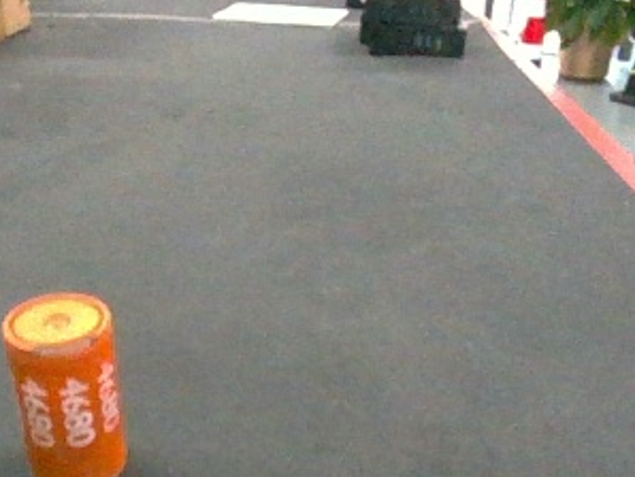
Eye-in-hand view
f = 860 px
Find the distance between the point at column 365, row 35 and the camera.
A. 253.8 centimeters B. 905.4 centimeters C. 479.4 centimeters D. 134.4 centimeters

D.

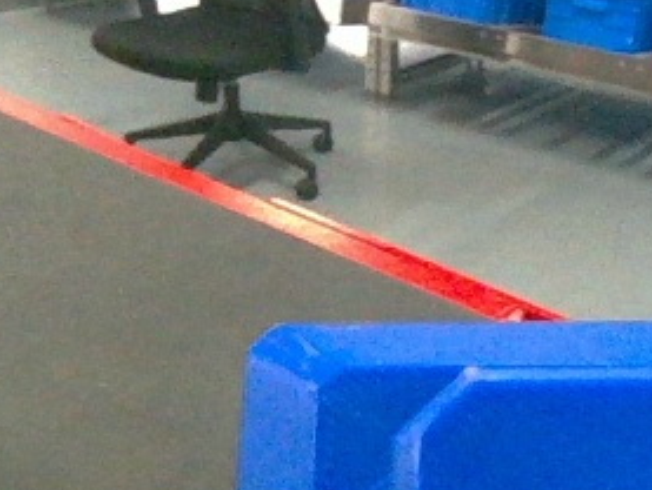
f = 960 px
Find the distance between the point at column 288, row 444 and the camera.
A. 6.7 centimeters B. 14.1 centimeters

A.

